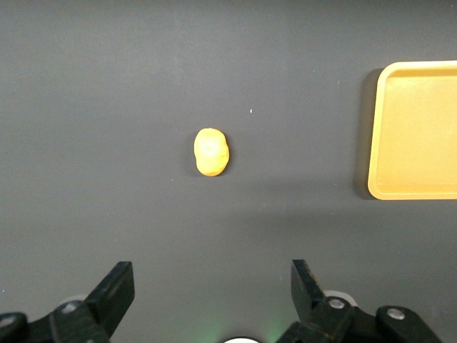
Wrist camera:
Q: Looking through the gripper camera, what's the vertical distance between the gripper's aim line and the lumpy yellow-orange potato near [210, 144]?
A: 8.7 cm up
Q: 90 cm forward along the gripper axis — would that still leave it short of the lumpy yellow-orange potato near [210, 144]?
A: No
Q: Lateral offset, tool tip to the lumpy yellow-orange potato near [210, 144]?
A: 2.9 cm to the left
